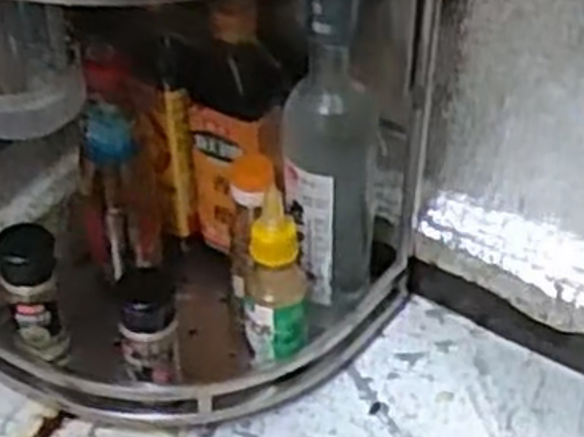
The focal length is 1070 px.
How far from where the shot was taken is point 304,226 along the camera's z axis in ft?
2.433

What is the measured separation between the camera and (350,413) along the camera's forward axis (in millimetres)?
773

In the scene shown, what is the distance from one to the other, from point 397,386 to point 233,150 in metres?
0.212

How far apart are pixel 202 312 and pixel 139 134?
0.181m

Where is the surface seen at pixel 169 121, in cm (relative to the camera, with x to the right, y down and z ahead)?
(-8.5, -6.7, 76.9)

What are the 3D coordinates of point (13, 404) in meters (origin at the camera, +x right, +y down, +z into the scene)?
(-0.198, 0.134, 0.771)

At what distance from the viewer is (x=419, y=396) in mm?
784

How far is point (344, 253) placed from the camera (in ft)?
2.483

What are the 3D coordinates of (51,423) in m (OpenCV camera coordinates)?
(-0.170, 0.147, 0.765)

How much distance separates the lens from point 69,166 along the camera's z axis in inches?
32.79

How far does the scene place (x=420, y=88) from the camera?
0.702 metres

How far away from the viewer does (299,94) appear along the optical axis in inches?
27.15

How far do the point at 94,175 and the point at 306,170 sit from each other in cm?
15.6

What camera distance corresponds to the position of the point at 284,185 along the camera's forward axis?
72.8 cm

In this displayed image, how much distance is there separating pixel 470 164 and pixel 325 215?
115 mm

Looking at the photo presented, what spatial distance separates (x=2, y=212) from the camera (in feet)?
2.579
